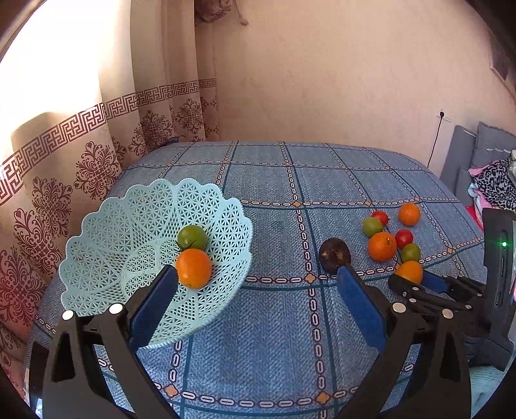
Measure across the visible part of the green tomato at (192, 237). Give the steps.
Physical size: about 3.4 cm
Edges: (176, 238), (207, 237)
Apparent size = sqrt((207 - 176)^2 + (238 - 237)^2) = 31 px
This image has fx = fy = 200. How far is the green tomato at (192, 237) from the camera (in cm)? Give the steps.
Depth = focal length * physical size / apparent size = 200 * 3.4 / 31 = 21.9 cm
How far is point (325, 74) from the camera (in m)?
0.837
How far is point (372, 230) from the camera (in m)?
0.230
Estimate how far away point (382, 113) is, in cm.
90.9
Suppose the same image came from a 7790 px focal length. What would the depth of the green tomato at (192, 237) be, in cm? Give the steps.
Depth = focal length * physical size / apparent size = 7790 * 3.4 / 31 = 854.4 cm
